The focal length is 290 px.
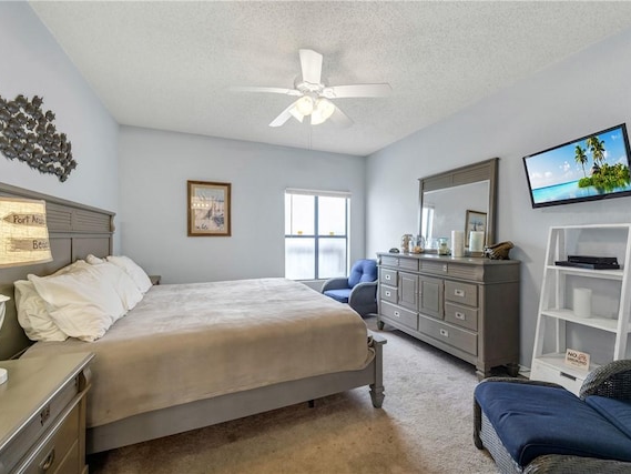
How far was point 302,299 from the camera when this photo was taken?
8.53ft

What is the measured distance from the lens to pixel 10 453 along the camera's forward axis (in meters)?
0.91

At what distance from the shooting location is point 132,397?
1.57 metres

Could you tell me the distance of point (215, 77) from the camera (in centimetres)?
275

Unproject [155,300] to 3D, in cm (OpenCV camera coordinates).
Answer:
(-140, 56, 263)

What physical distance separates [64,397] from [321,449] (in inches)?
53.1

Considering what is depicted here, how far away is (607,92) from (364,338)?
259cm

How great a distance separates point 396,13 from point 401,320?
2993mm

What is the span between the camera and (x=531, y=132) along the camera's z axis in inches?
101

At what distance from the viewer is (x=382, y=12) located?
187 cm

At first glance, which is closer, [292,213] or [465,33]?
[465,33]

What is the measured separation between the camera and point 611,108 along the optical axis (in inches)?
80.2

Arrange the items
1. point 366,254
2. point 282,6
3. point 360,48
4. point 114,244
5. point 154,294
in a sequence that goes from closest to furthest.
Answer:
point 282,6, point 360,48, point 154,294, point 114,244, point 366,254

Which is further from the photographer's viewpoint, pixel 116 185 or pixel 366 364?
pixel 116 185

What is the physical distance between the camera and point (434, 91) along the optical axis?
2.88 meters

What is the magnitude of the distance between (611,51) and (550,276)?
1.76 metres

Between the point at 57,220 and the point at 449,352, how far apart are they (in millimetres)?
3502

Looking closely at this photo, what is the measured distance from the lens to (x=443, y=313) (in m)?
2.88

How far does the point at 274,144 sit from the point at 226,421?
3913mm

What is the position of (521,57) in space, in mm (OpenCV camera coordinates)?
(1710, -1486, 2297)

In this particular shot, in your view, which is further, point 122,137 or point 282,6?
point 122,137

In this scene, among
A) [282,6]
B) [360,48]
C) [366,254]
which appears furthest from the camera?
[366,254]

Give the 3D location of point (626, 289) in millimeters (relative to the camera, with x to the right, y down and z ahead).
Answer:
(1962, 329, 1717)
